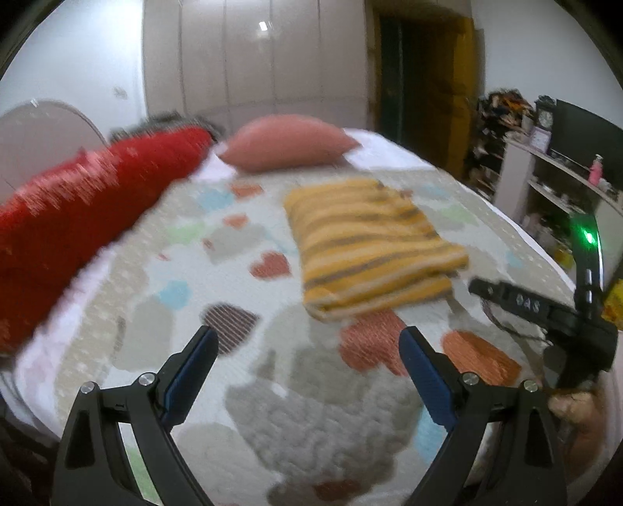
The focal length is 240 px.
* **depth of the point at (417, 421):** 6.2 inches
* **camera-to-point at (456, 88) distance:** 70.9 inches
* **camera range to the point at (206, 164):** 35.5 inches
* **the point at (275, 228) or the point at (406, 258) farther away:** the point at (275, 228)
